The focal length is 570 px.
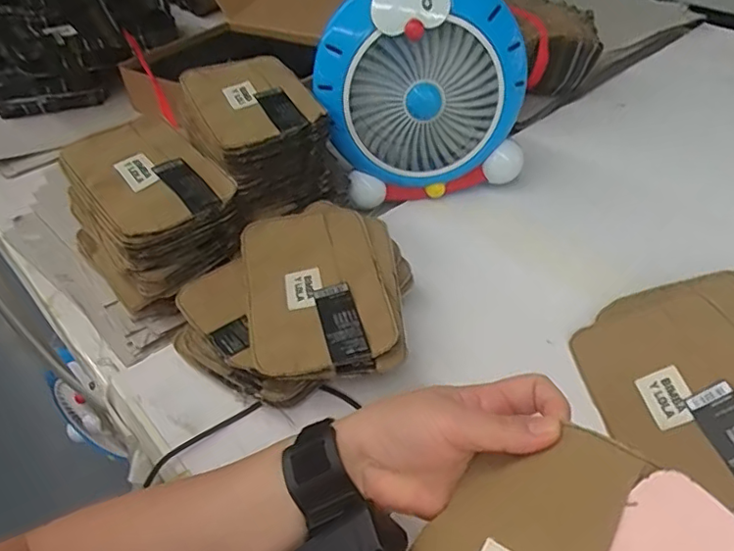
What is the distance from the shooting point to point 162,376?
547mm

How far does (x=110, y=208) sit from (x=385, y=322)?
316 millimetres

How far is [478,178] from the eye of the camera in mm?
736

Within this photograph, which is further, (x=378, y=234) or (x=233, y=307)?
(x=378, y=234)

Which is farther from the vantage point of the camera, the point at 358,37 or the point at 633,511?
the point at 358,37

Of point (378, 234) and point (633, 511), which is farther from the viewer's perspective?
point (378, 234)

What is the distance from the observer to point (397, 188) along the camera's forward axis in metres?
0.738

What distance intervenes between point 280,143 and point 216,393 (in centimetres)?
27.2

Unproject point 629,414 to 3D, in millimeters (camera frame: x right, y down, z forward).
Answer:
(222, 117, 488)

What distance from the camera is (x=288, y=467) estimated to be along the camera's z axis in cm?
33.2

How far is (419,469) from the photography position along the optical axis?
327 mm

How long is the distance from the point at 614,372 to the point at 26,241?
2.372 feet

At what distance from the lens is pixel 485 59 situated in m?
0.655

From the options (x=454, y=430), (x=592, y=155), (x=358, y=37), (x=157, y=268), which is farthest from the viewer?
(x=592, y=155)

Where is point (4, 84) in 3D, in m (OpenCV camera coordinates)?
(-0.616, -0.323, 0.963)

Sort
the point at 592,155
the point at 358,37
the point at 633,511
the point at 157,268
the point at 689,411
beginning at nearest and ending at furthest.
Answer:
the point at 633,511 < the point at 689,411 < the point at 157,268 < the point at 358,37 < the point at 592,155

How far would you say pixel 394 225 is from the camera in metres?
0.740

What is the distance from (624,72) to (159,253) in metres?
0.895

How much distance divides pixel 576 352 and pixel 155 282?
42.1 centimetres

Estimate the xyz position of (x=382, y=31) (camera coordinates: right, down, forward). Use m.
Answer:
(0.017, -0.271, 0.640)

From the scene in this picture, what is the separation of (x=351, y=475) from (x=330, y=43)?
0.491m

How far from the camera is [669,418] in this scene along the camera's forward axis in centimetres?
47.1

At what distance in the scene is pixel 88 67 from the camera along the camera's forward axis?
3.288 feet
